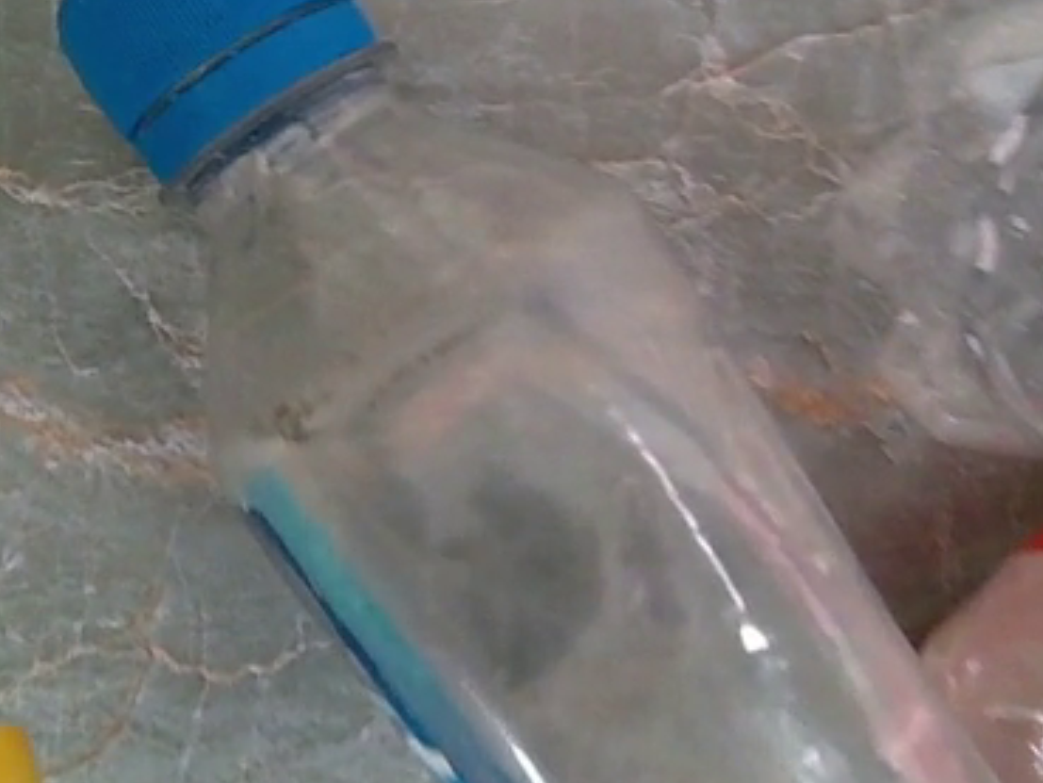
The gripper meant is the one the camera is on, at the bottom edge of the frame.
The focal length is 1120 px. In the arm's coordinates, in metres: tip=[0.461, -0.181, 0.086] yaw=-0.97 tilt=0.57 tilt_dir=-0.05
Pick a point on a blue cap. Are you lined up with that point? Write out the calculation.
Blue cap: at (213, 21)
Going straight down, the gripper lands at: (508, 710)
Gap right in the image ≈ -0.027 m
Gap up in the image ≈ 0.070 m
Image right, in the arm's axes = (cos(yaw), sin(yaw)) = (cos(-0.97), sin(-0.97)) = (0.565, -0.825)
Image up, in the arm's axes = (-sin(yaw), cos(yaw)) = (0.825, 0.565)
Move = gap right · image right + gap up · image up = -0.027 · (0.565, -0.825) + 0.070 · (0.825, 0.565) = (0.042, 0.062) m
Target = tip + move = (0.461, -0.181) + (0.042, 0.062) = (0.503, -0.119) m
Distance to move = √(0.042² + 0.062²) = 0.075 m
Lined up (within 0.02 m)? 0.075 ≥ 0.02, so no
